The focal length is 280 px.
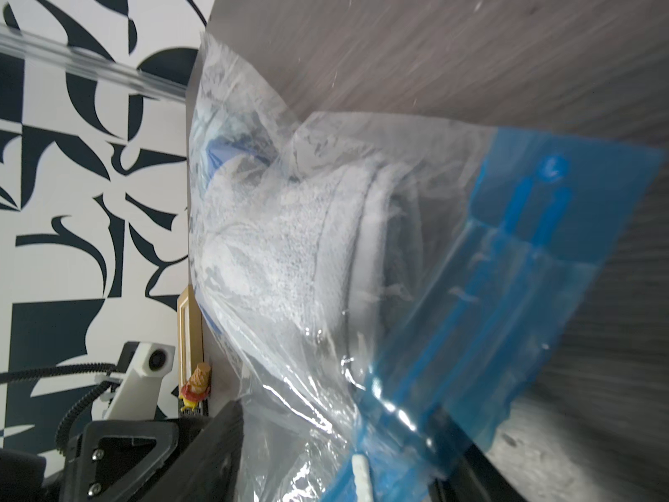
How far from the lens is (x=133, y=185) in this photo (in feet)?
2.168

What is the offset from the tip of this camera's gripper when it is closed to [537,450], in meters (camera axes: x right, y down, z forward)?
(0.064, 0.012, 0.001)

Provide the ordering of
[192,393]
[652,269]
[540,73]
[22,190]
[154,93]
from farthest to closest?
[154,93], [22,190], [192,393], [540,73], [652,269]

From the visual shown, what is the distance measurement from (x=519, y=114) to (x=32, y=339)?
2.649 ft

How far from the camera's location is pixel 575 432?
8.7cm

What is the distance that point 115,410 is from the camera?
0.264 m

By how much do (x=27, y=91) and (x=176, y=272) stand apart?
0.435 metres

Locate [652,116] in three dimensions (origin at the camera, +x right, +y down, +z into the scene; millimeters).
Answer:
(84, -33, 74)

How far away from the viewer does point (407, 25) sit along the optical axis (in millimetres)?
140

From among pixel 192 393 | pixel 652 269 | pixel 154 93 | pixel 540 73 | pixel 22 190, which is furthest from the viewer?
pixel 154 93

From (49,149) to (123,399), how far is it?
0.590 meters

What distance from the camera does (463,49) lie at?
4.55 inches

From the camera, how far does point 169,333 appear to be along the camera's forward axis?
676 millimetres

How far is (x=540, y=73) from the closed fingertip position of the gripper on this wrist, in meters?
0.125

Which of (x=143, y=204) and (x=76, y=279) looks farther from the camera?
(x=143, y=204)

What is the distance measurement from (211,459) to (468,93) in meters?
0.144

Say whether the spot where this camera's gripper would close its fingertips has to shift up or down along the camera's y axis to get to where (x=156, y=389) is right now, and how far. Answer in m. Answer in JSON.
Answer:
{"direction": "down", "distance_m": 0.085}

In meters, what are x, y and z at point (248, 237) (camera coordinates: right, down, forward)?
(-0.043, -0.006, 0.139)

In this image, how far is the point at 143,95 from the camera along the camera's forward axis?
2.264 ft

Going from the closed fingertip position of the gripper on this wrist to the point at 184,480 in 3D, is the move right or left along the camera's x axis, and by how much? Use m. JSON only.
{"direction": "left", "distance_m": 0.039}

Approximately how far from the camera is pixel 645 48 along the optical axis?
75 millimetres

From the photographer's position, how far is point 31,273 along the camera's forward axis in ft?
1.798

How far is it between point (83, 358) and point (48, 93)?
20.36 inches

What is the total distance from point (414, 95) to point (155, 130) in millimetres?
769

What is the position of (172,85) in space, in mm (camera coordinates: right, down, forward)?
(-402, -383, 702)

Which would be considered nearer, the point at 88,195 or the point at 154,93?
the point at 88,195
